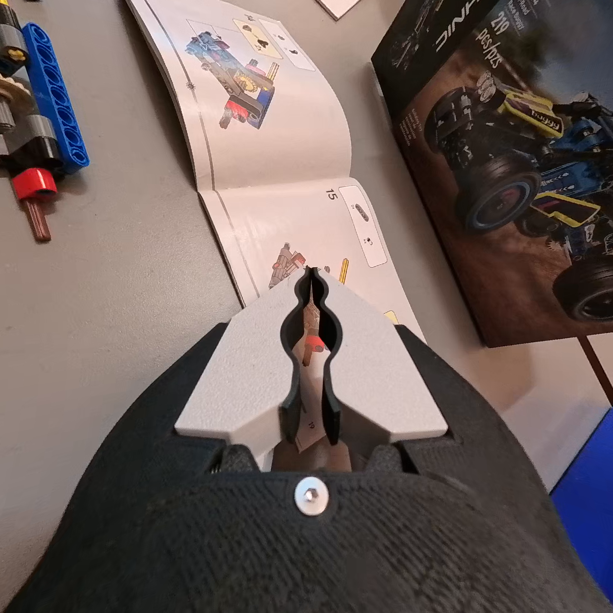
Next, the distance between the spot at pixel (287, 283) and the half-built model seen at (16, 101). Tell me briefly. Close to 12.6 centimeters.
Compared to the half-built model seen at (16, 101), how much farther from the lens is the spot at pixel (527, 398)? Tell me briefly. Roughly 11.0 centimeters farther from the camera.
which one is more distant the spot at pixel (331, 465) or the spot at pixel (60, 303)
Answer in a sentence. The spot at pixel (331, 465) is deeper.
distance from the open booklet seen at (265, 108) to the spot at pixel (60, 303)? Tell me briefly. 13.3 centimeters
